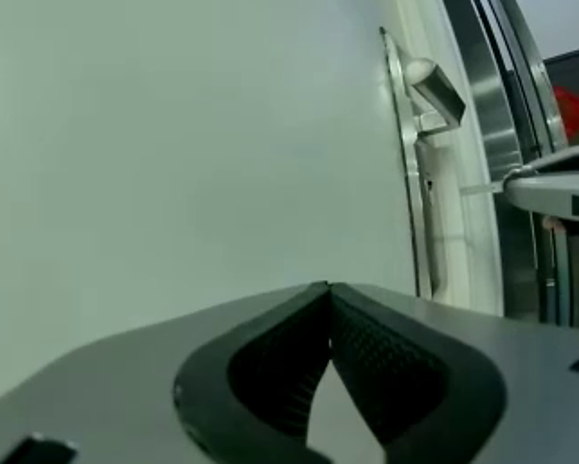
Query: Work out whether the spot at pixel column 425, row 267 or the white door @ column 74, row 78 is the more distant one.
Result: the spot at pixel column 425, row 267
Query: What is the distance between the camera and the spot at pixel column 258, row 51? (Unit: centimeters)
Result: 13.6 cm
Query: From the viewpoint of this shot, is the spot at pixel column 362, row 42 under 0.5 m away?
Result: yes
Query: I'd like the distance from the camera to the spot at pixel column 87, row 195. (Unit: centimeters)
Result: 8.5 cm
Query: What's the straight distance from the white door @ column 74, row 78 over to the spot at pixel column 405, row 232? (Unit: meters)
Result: 0.267 m
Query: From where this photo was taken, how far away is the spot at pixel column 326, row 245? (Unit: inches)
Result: 6.9 in
